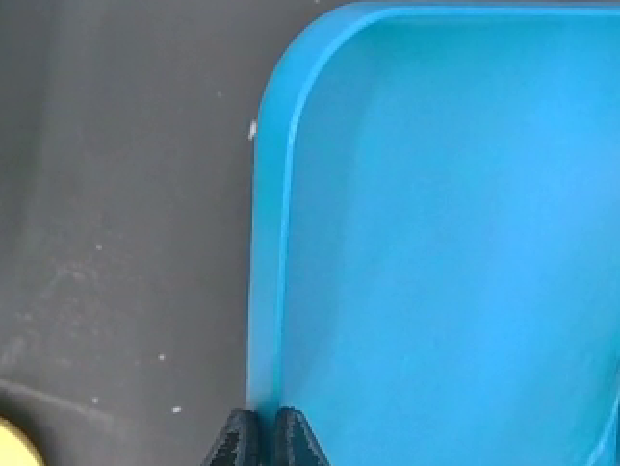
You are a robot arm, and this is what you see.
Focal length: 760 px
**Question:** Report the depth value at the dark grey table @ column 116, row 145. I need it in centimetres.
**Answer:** Maybe 27.2 centimetres.

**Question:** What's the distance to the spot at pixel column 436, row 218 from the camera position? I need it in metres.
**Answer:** The spot at pixel column 436, row 218 sits about 0.173 metres away.

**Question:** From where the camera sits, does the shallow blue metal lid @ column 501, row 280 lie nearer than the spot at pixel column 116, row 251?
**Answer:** yes

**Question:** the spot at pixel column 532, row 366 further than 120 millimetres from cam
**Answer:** yes

